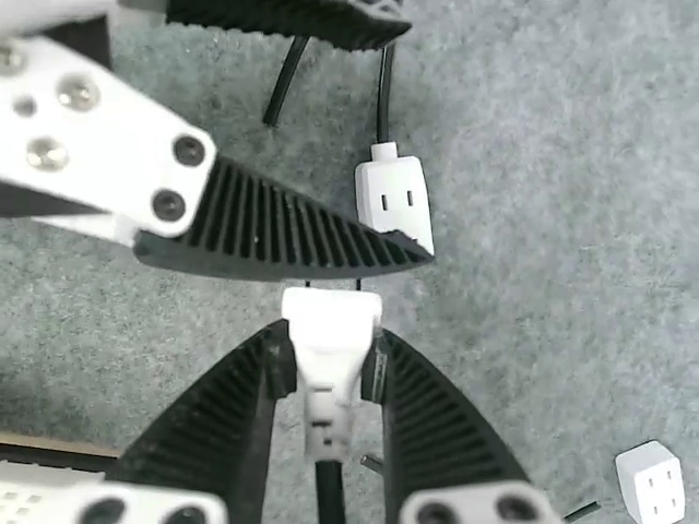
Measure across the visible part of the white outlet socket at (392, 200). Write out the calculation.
Physical span ≈ 3.3 cm
Edge pixels: (356, 204), (427, 197)
Span in pixels = √((427 − 356)² + (204 − 197)²) = 71 px
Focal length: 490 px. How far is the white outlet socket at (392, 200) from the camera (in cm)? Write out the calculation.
Distance = focal length × physical span / span in pixels = 490 × 3.3 / 71 = 22.8 cm
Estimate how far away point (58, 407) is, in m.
0.239
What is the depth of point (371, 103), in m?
0.225
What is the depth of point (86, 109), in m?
0.085
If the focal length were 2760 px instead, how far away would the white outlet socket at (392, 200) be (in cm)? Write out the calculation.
Distance = focal length × physical span / span in pixels = 2760 × 3.3 / 71 = 128.3 cm
